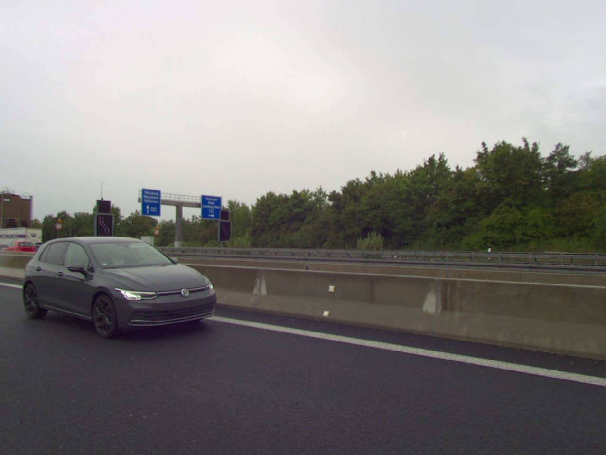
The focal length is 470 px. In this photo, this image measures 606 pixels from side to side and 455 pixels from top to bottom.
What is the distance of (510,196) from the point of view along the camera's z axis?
53073 mm

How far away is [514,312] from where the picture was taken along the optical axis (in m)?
6.34

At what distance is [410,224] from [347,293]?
51.1 metres

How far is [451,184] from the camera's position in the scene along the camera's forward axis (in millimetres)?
56207

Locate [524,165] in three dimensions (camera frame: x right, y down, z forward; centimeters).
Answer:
(2211, -605, 4904)

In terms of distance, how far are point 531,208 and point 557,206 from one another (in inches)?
103

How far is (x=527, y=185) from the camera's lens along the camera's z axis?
163 feet

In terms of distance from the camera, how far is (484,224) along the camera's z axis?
1972 inches

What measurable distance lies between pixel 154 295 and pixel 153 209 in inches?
2284

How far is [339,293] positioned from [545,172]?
1832 inches

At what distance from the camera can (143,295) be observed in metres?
7.48

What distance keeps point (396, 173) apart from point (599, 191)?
956 inches

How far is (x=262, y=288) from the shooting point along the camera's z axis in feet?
29.6

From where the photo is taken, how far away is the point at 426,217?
58232mm

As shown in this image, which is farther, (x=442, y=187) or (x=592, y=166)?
(x=442, y=187)

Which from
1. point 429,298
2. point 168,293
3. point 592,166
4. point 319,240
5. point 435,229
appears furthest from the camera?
point 319,240

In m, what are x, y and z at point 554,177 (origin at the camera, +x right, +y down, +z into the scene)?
(24.98, -4.83, 48.74)

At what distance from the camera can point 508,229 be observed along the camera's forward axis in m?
49.1

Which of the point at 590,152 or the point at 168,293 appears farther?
the point at 590,152

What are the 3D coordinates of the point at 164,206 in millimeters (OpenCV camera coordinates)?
(-19149, -2824, 64615)

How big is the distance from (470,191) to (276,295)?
48.6 m

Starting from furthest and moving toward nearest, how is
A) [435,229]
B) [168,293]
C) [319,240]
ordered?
[319,240] → [435,229] → [168,293]

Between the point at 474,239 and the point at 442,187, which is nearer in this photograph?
the point at 474,239
